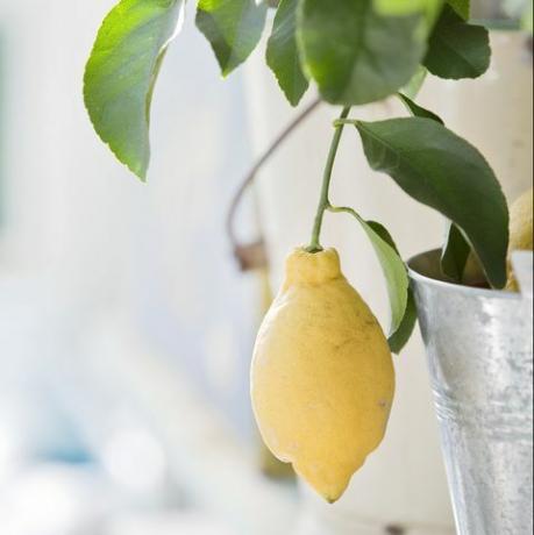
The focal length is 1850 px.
Does the lemon at (321, 375) measure less than 3cm from side to side? Reply YES or NO. -> NO
Longest visible extent of the lemon at (321, 375)? Tell me briefly. -> Around 10.3cm, longest side.
